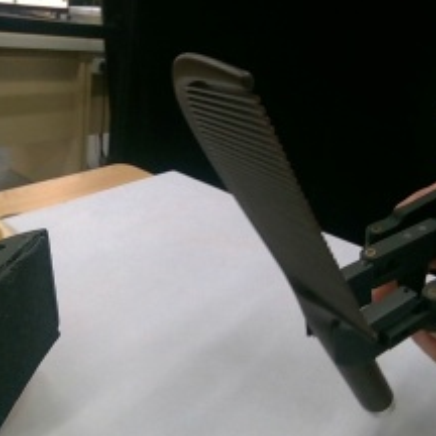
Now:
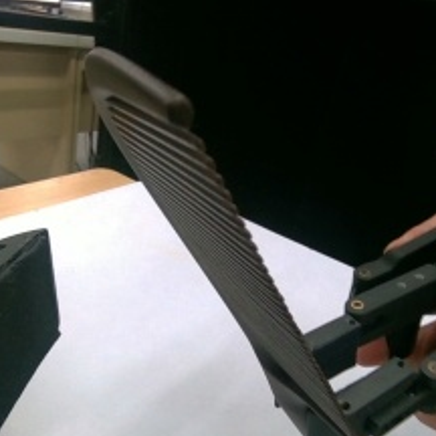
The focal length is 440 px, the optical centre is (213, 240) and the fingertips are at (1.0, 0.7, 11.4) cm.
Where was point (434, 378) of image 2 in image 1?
[433, 299]
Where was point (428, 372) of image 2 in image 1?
[429, 295]
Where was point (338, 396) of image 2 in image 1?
[359, 311]
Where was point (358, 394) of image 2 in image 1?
[372, 312]
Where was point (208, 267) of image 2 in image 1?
[258, 220]
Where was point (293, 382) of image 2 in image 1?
[323, 301]
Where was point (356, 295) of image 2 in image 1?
[369, 245]
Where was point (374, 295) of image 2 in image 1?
[384, 244]
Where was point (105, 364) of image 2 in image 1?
[138, 335]
